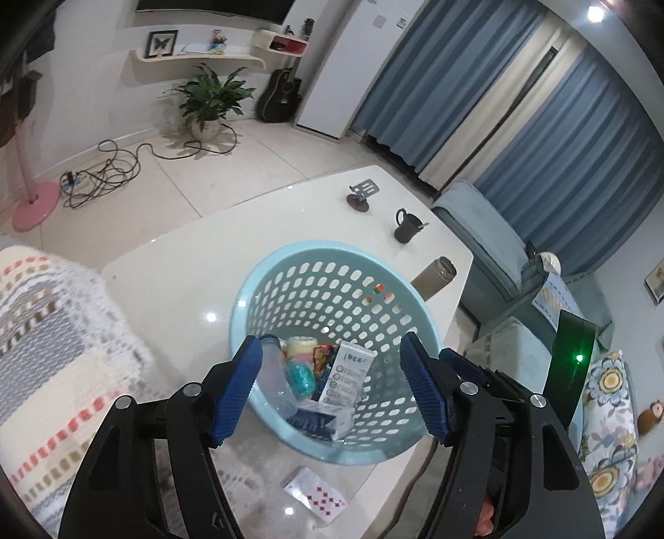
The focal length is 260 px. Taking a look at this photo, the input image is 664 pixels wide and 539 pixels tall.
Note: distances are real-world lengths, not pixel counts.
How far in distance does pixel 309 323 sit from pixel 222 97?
1.504 meters

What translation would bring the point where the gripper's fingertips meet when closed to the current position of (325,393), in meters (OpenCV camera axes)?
(-0.009, 0.151, 0.237)

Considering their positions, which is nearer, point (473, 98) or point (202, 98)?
point (202, 98)

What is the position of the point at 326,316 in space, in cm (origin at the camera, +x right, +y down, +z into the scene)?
(-1.0, 7.4, 44.9)

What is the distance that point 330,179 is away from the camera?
95.5 cm

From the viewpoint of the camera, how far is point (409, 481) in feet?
2.394

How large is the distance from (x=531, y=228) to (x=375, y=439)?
2422mm

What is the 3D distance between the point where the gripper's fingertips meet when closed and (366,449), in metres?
0.161

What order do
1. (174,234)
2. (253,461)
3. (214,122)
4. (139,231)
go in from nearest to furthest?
(253,461), (174,234), (139,231), (214,122)

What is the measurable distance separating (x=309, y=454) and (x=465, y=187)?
2027mm

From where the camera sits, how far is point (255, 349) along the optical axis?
0.349 feet

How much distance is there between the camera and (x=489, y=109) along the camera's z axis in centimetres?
153.9

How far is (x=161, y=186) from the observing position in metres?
1.061

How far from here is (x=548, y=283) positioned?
959 millimetres

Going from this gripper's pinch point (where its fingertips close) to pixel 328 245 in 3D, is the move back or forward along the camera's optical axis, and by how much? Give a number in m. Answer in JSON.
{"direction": "forward", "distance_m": 0.204}

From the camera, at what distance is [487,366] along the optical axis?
99.2cm

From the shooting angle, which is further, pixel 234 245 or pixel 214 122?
pixel 214 122

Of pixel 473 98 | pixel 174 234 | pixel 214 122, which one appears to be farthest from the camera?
pixel 473 98

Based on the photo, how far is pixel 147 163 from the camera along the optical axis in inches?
43.29

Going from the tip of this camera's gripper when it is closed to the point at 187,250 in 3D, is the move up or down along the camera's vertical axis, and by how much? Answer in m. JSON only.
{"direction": "up", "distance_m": 0.089}

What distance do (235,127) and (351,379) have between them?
6.676 ft

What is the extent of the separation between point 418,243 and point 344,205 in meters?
0.332

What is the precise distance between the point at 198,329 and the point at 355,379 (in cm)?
29.7

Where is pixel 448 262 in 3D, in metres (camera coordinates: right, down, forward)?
(0.302, -0.031, 0.614)

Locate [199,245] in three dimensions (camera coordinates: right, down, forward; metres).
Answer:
(-0.305, -0.066, 0.530)

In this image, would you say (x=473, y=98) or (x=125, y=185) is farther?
(x=473, y=98)

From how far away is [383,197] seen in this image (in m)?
1.059
